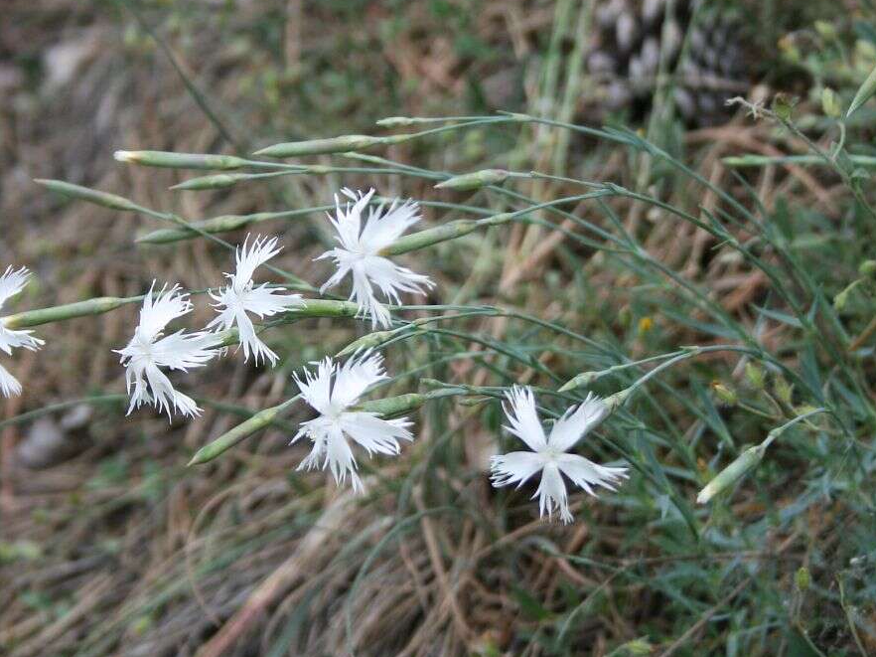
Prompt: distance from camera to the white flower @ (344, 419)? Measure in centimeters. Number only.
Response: 31.6

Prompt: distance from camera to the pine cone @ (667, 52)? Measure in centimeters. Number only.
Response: 52.1

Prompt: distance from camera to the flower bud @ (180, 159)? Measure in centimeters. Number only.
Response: 35.7

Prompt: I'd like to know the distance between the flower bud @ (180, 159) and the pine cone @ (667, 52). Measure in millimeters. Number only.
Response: 208

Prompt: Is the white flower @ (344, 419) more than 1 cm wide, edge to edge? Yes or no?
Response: Yes.

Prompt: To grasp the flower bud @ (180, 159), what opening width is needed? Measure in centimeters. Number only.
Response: 0.3

